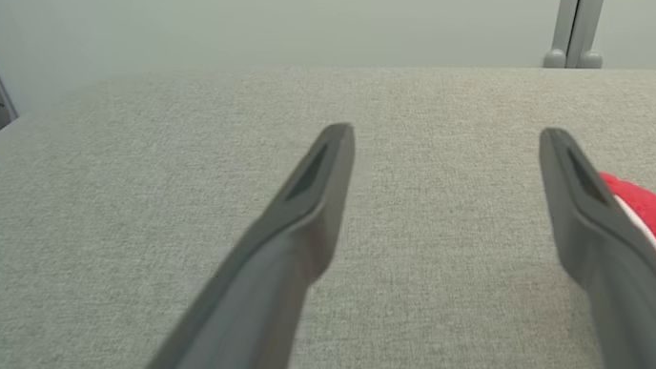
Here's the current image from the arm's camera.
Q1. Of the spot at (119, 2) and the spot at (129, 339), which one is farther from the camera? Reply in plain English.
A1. It's the spot at (119, 2).

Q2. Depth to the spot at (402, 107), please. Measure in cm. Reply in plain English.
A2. About 37.0 cm from the camera.

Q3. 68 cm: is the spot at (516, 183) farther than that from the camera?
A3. no

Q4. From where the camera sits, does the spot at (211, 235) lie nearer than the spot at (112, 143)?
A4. yes

